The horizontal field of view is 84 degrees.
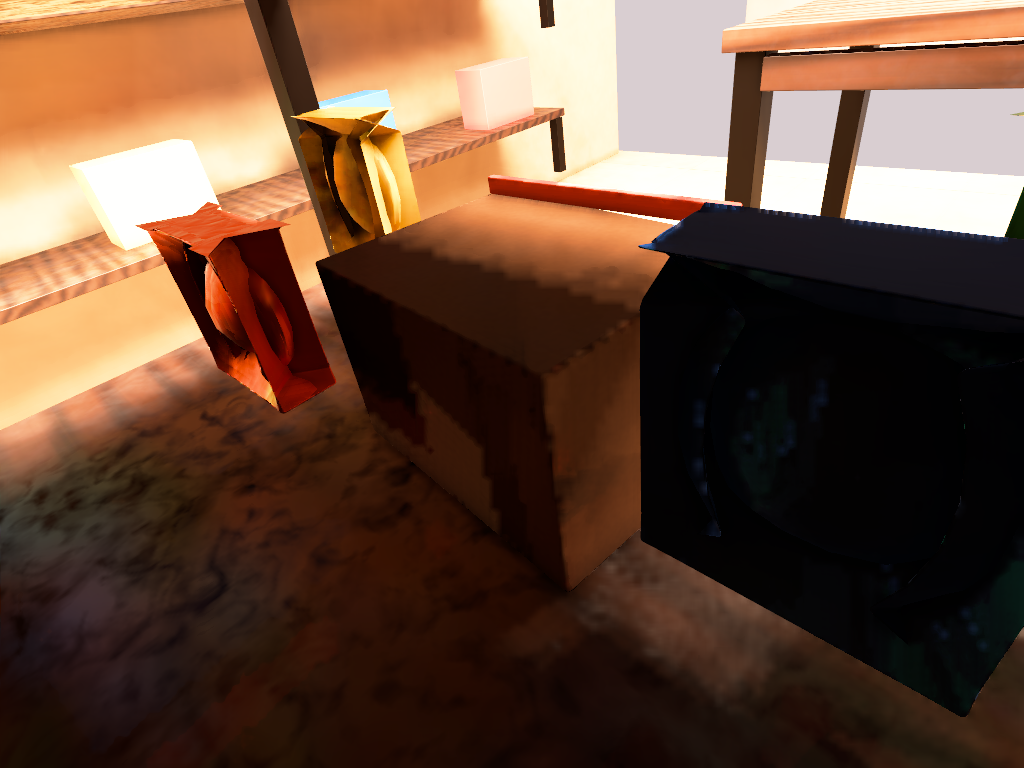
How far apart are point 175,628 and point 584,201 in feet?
1.316

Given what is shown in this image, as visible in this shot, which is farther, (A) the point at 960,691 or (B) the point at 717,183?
(B) the point at 717,183

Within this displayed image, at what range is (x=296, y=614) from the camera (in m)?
0.355

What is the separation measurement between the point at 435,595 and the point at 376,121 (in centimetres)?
43.6

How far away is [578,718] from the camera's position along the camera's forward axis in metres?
0.283

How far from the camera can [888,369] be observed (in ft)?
0.561

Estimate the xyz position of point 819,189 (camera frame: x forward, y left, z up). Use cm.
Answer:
(255.3, -138.7, 87.7)

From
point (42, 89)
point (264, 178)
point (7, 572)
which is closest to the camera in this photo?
point (7, 572)

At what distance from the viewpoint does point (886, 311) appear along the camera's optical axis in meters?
0.161

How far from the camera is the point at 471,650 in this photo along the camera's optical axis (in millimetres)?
320

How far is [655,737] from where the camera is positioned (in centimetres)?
27.1

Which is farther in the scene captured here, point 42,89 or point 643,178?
point 643,178

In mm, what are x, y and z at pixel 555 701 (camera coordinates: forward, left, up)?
(291, -22, -163)

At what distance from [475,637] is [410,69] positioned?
2502 millimetres

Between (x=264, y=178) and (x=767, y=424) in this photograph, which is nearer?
(x=767, y=424)

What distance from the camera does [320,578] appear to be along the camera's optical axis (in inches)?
14.80

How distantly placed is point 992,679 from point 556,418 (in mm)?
245

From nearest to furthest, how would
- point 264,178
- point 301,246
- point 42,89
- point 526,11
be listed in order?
point 42,89
point 264,178
point 301,246
point 526,11

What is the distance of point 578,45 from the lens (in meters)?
2.993

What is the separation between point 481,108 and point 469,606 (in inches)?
86.92

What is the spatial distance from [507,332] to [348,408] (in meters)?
0.295

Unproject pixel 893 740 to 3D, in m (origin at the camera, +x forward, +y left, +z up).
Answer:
(0.257, -0.173, -0.162)

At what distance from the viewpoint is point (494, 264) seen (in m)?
0.361
